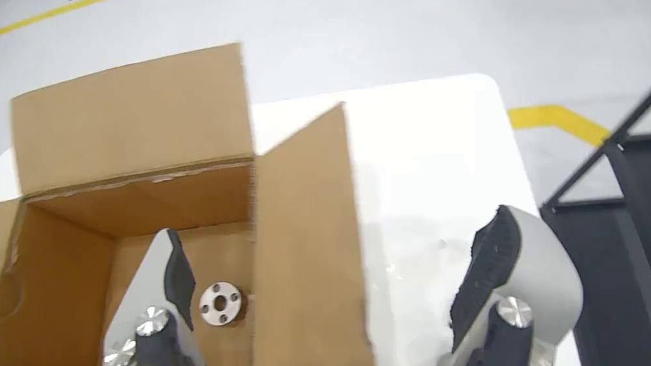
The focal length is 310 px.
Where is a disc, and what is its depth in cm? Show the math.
Pixel: (221, 304)
Endpoints: (200, 312), (241, 296)
Size in the image = sqrt((241 - 200)^2 + (312 - 296)^2) = 44 px
Actual size ≈ 5.8 cm
Depth = focal length * actual size / size in the image = 310 * 5.8 / 44 = 40.9 cm
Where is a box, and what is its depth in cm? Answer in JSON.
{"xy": [126, 155], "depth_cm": 33.3}
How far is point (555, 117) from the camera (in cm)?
110.3
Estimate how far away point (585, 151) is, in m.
1.03
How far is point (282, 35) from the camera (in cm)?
155.6
